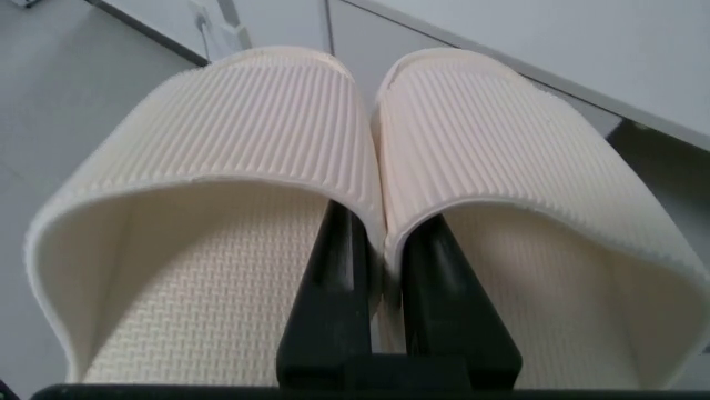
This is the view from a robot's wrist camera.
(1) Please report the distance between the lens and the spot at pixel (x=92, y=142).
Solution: roughly 1.3m
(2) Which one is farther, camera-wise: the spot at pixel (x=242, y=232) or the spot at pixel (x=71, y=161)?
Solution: the spot at pixel (x=71, y=161)
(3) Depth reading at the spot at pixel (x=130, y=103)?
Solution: roughly 1.4m
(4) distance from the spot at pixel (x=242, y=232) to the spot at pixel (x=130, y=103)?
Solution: roughly 1.5m
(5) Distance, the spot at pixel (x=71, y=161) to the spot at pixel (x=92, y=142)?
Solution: roughly 0.1m
